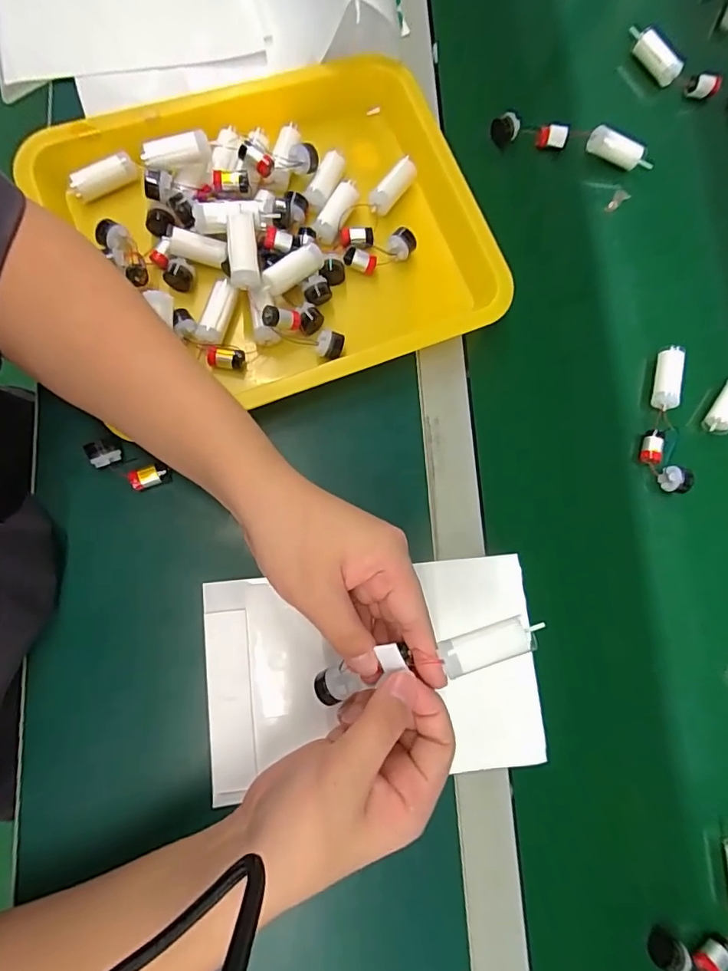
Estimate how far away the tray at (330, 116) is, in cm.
39.4
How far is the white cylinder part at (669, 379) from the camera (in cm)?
42.7
